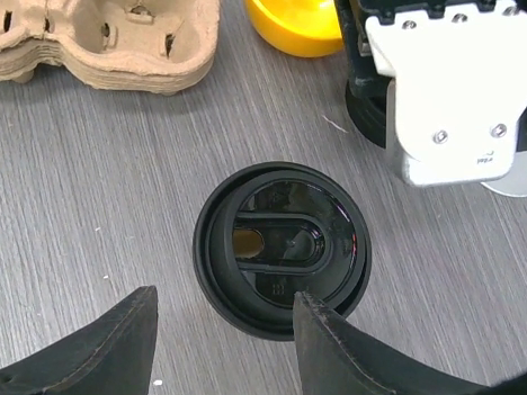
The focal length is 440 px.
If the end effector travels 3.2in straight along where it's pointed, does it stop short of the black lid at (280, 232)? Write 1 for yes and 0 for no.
0
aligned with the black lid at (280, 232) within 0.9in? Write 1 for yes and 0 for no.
0
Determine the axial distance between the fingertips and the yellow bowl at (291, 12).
28.6cm.
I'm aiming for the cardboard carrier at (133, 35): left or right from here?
Left.
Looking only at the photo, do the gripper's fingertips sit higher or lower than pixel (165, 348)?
Higher.
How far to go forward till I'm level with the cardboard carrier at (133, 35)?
24.4cm.
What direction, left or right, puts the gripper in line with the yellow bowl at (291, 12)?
Right.
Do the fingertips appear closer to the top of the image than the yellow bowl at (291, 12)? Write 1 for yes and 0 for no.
0.
